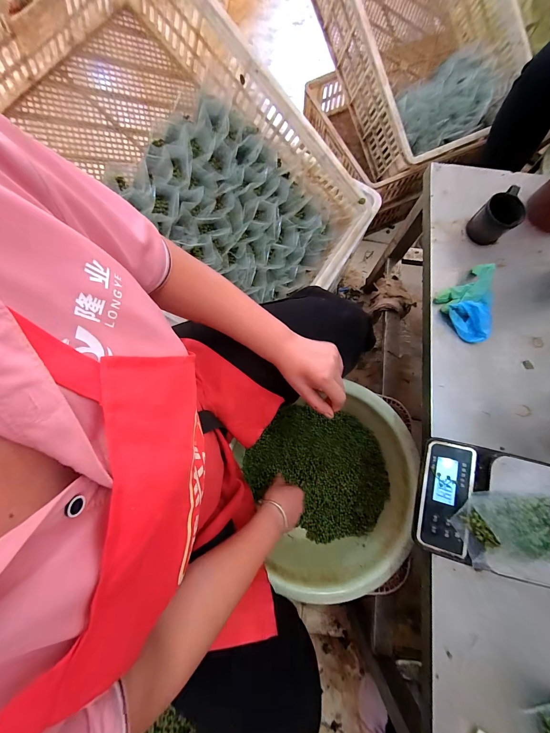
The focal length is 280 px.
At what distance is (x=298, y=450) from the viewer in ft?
2.053

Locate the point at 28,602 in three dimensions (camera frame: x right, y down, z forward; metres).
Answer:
(-0.114, 0.109, 0.132)

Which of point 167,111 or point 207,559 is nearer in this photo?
point 207,559

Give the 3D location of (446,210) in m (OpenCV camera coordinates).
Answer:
(0.315, -0.287, 0.525)

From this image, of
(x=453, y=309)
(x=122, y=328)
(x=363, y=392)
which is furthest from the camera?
(x=363, y=392)

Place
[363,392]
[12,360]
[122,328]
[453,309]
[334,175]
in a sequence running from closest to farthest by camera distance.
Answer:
[12,360], [122,328], [453,309], [363,392], [334,175]

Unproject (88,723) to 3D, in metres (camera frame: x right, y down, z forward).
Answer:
(-0.112, 0.215, 0.172)

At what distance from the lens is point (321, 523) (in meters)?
0.611

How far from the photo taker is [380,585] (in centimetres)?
49.3

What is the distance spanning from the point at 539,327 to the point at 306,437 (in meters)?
0.469

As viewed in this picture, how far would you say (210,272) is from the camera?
0.370m

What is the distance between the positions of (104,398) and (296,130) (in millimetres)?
676

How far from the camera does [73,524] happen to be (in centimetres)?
16.0

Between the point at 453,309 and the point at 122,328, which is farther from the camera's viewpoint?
the point at 453,309

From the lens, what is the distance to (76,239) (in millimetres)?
183

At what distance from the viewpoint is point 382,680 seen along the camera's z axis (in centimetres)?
52.6

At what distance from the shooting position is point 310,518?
0.618 metres

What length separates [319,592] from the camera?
1.596ft

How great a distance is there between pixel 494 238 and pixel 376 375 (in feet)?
1.604

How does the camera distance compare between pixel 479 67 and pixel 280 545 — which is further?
pixel 479 67

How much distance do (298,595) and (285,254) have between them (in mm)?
659

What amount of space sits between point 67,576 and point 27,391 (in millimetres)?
98

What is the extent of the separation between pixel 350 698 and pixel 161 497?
0.944m
